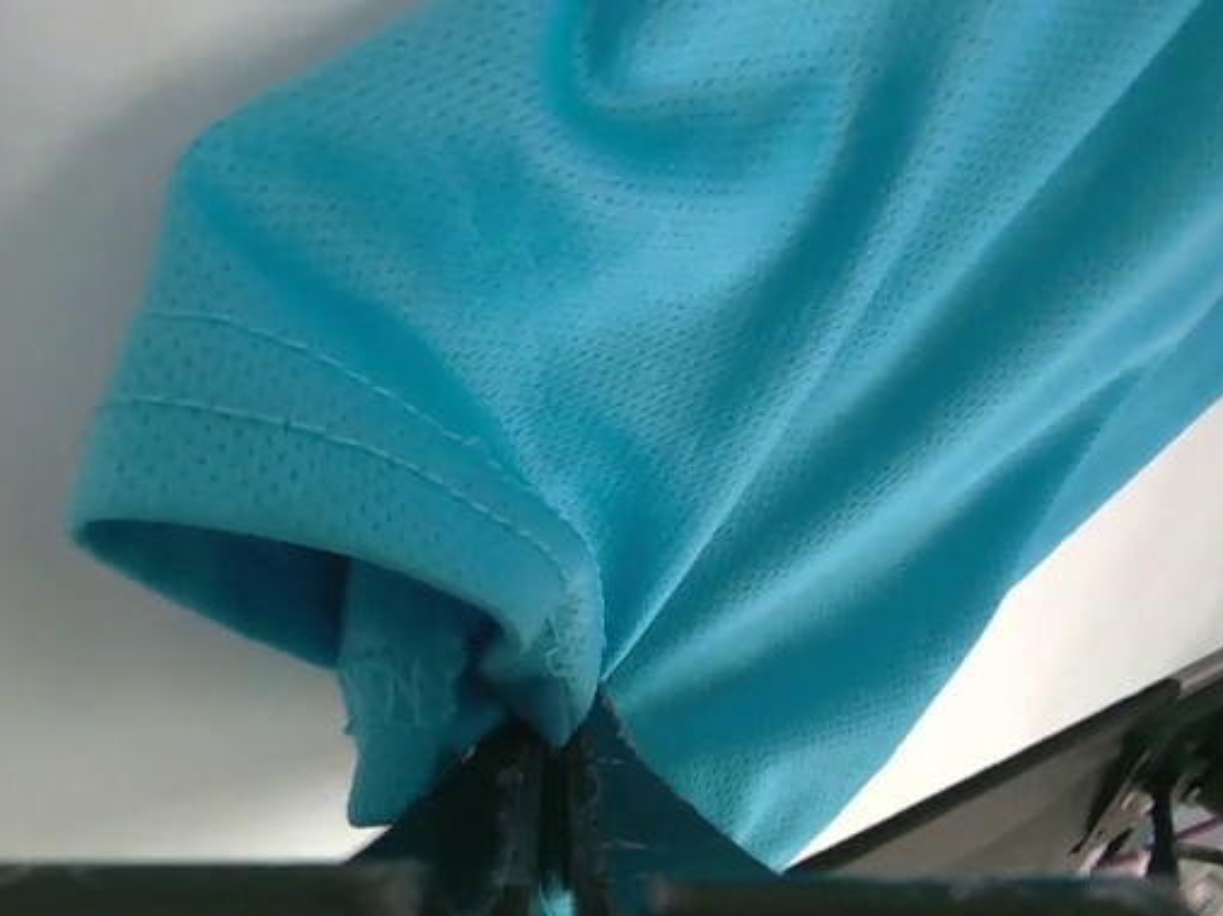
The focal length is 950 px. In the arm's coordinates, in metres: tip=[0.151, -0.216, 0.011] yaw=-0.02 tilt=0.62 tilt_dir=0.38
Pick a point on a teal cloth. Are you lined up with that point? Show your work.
Teal cloth: at (673, 351)
Spot straight below the gripper: (554, 699)
Gap right in the picture ~ 0.014 m
Gap up in the picture ~ 0.057 m
Picture right, in the arm's axes = (cos(yaw), sin(yaw)) = (cos(-0.02), sin(-0.02)) = (1.000, -0.020)
Picture up, in the arm's axes = (-sin(yaw), cos(yaw)) = (0.020, 1.000)
Move = gap right * picture right + gap up * picture up = 0.014 * (1.000, -0.020) + 0.057 * (0.020, 1.000) = (0.015, 0.057) m
New position = tip + move = (0.151, -0.216) + (0.015, 0.057) = (0.166, -0.159) m
Length of the move = sqrt(0.015**2 + 0.057**2) = 0.059 m
Lined up (within 0.02 m)? 0.059 >= 0.02, so no
